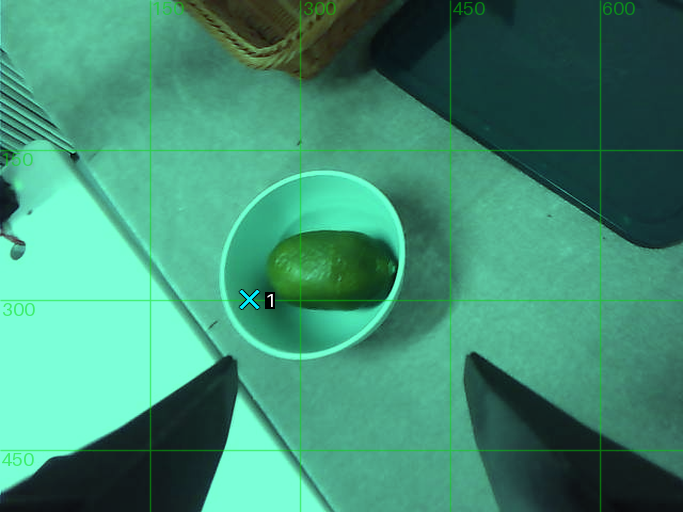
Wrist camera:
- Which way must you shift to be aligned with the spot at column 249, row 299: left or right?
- left
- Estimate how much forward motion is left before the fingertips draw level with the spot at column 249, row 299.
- 16.7cm
